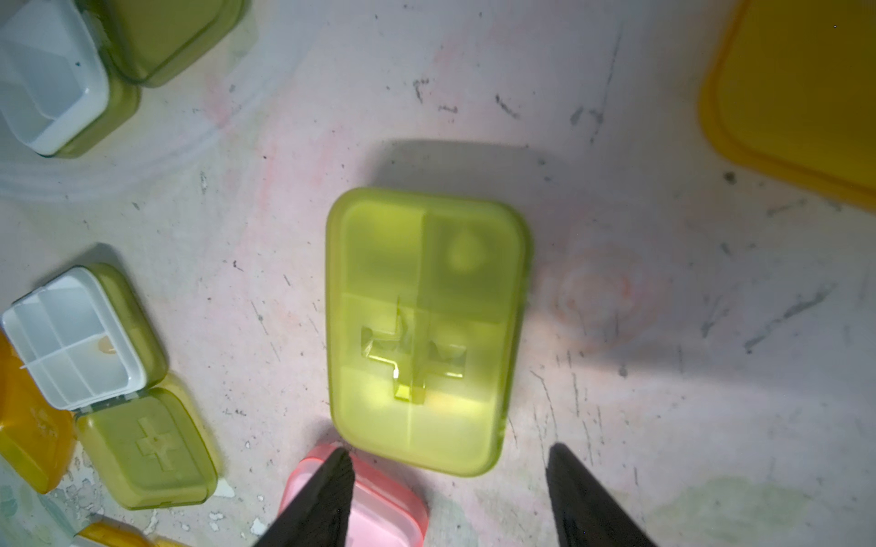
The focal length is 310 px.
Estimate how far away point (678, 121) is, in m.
0.093
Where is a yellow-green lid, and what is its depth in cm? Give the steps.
Position in the image: (144, 447)
Edges: (126, 402), (168, 505)
Apparent size = sqrt((168 - 126)^2 + (505 - 402)^2) = 111 px
Actual size ≈ 7.1 cm
Depth = focal length * actual size / apparent size = 310 * 7.1 / 111 = 19.8 cm
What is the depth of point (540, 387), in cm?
12.4
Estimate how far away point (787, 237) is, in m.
0.093
